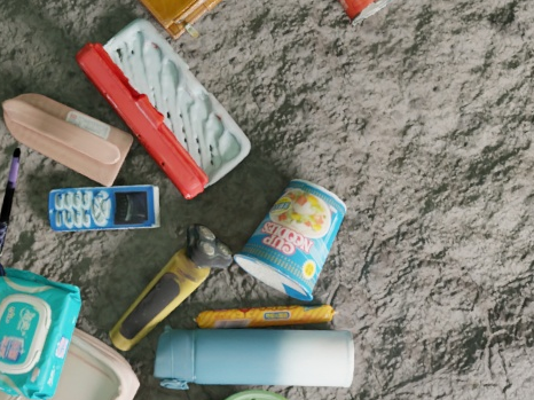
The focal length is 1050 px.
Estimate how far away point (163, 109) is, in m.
1.104
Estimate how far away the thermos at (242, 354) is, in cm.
117.2
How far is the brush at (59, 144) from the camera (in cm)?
116.5
